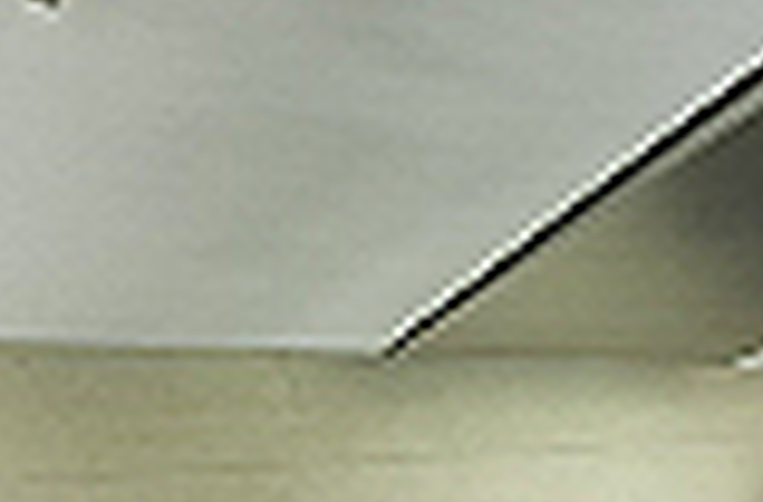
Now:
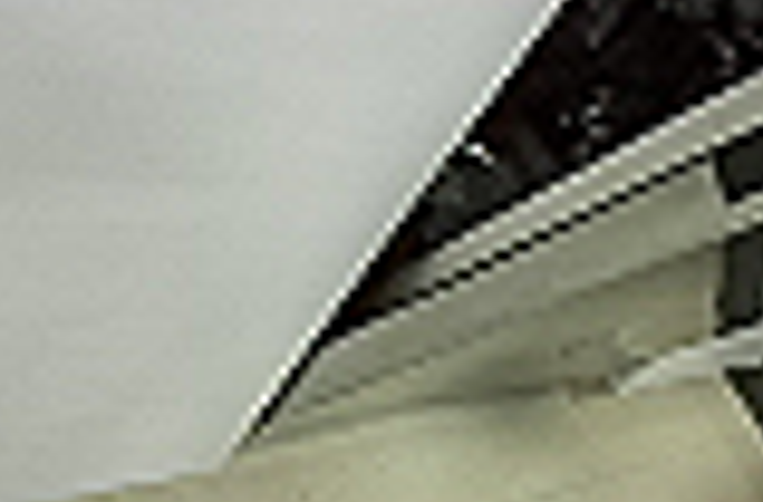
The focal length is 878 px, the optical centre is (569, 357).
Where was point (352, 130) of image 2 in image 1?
[577, 121]
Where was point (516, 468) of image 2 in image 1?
[622, 411]
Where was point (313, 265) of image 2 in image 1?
[509, 214]
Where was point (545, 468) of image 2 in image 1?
[647, 418]
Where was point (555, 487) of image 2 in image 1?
[652, 437]
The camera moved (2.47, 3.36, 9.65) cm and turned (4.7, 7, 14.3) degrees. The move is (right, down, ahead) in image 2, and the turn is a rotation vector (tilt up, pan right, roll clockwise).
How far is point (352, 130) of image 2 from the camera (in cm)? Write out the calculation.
Same point in image 1: (577, 121)
Lens distortion: small
Without the rotation = (577, 121) rotated by (-4.7, -7, -14.3) degrees = (422, 213)
Disparity in y = 213 − 130 = 83 px
Pixels from centre = 213 − 357 = -144 px
Depth = (focal length × move down − pixels from centre × move ahead) / disparity = (878 × 3.36 − (-144) × 9.65) / 83 = (2950.08 − (-1389.6)) / 83 = 4339.68 / 83 = 52.3 cm
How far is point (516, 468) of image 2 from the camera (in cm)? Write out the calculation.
Same point in image 1: (622, 411)
Lens distortion: small
Without the rotation = (622, 411) rotated by (-4.7, -7, -14.3) degrees = (536, 482)
Disparity in x = 536 − 516 = 20 px
Pixels from centre = 536 − 569 = -33 px
Depth = (focal length × move right − pixels from centre × move ahead) / disparity = (878 × 2.47 − (-33) × 9.65) / 20 = (2168.66 − (-318.45)) / 20 = 2487.11 / 20 = 124.4 cm
